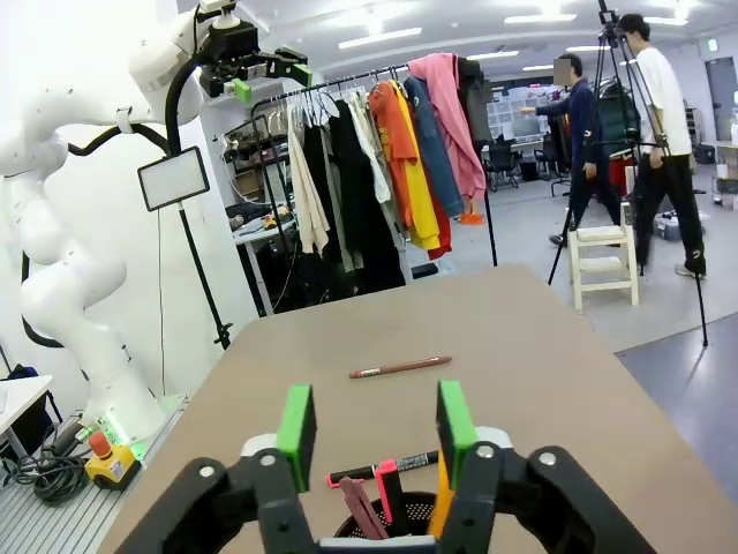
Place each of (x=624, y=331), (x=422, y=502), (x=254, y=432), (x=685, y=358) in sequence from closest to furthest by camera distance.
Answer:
1. (x=422, y=502)
2. (x=254, y=432)
3. (x=685, y=358)
4. (x=624, y=331)

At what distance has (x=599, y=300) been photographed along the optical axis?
2.422 meters

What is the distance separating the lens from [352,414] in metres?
0.484

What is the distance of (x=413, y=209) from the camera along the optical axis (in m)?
1.704

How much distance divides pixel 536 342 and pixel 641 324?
2.010m

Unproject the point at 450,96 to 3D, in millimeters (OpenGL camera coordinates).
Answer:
(359, 842, -1681)

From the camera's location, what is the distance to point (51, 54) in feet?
3.593

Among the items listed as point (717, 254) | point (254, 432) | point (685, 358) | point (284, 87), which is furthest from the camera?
point (284, 87)

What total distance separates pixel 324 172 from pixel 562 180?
457.4 centimetres

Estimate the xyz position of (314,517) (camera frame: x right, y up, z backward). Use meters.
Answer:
(-0.050, -0.210, -0.343)

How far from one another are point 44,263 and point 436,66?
5.556ft

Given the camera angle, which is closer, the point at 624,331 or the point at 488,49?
the point at 624,331

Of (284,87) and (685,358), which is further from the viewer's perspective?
(284,87)

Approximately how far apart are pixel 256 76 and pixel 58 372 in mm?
1964

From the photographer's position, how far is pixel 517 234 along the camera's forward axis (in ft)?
13.298

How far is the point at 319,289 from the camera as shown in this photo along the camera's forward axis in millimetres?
3152

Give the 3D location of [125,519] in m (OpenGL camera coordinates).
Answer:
(-0.274, -0.261, -0.364)

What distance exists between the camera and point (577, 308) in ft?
7.792

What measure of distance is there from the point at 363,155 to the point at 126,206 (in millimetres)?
1020

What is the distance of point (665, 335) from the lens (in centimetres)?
185.4

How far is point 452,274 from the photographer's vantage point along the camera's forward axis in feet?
11.244

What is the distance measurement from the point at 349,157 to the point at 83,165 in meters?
1.116

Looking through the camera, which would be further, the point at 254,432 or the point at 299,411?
the point at 254,432
